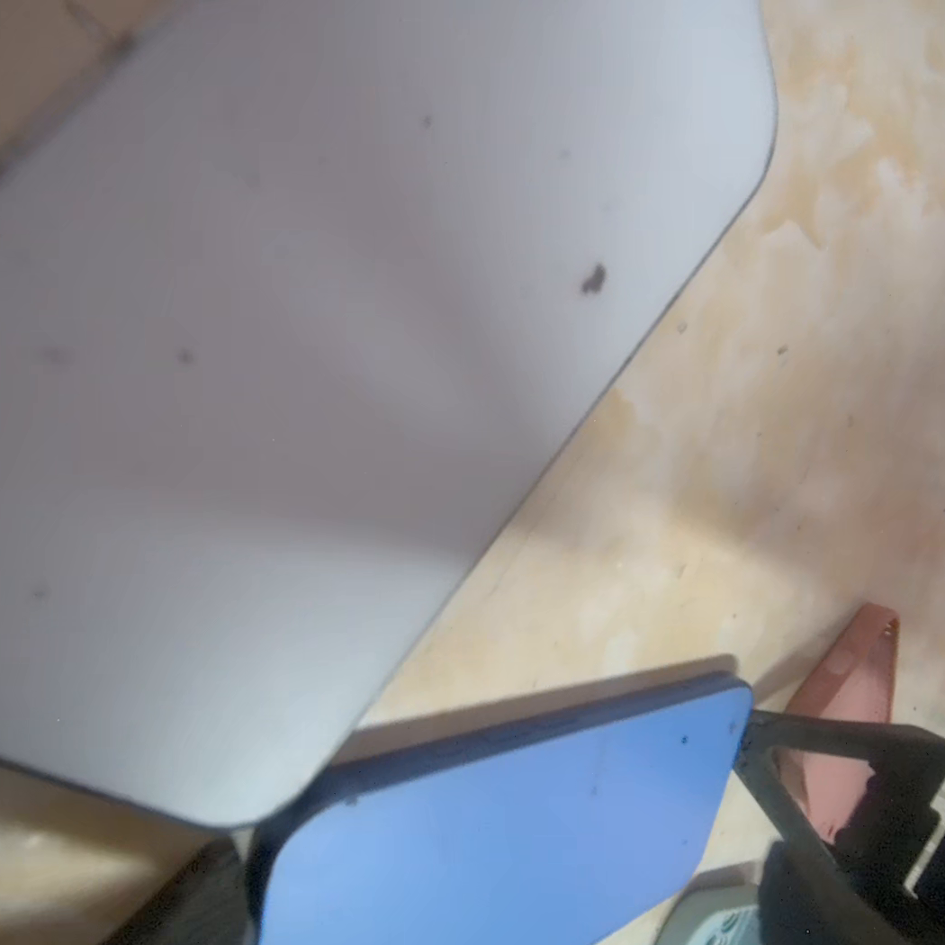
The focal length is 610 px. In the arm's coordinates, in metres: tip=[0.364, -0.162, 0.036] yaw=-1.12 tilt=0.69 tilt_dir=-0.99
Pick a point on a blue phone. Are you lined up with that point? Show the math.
Blue phone: pixel (457, 860)
Spot straight below the gripper: (424, 800)
Error right in the image ≈ 0.007 m
Error up in the image ≈ -0.019 m
Image right, in the arm's axes = (cos(yaw), sin(yaw)) = (cos(-1.12), sin(-1.12)) = (0.436, -0.900)
Image up, in the arm's axes = (-sin(yaw), cos(yaw)) = (0.900, 0.436)
Move = error right × image right + error up × image up = 0.007 × (0.436, -0.900) + (-0.019) × (0.900, 0.436) = (-0.014, -0.015) m
New position = tip + move = (0.364, -0.162) + (-0.014, -0.015) = (0.350, -0.177) m
Distance to move = √((-0.014)² + (-0.015)²) = 0.021 m
Lined up (within 0.02 m)? 0.021 ≥ 0.02, so no
